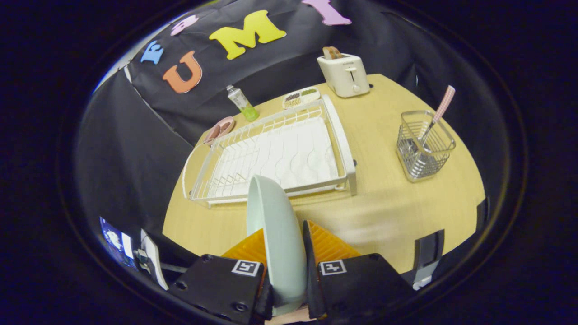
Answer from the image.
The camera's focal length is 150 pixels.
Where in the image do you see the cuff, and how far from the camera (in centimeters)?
not in this picture
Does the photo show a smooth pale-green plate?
yes
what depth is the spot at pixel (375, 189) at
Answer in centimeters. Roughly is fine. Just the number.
22
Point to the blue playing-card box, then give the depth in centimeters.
blue playing-card box not visible
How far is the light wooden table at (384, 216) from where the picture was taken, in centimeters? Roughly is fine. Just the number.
18
